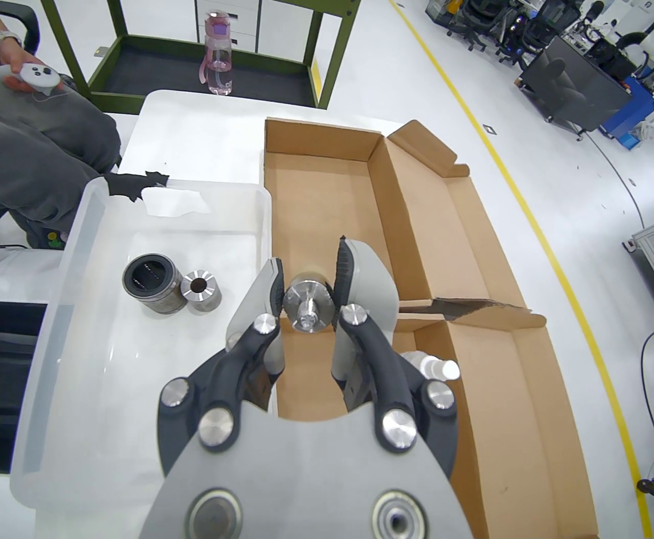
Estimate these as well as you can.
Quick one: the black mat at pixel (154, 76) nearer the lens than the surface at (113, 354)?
No
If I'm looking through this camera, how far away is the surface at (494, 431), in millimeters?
276
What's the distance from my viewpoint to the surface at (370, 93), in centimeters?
176
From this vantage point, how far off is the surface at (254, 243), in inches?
15
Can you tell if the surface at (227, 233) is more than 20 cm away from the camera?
Yes
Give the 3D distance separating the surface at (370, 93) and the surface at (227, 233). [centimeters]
190
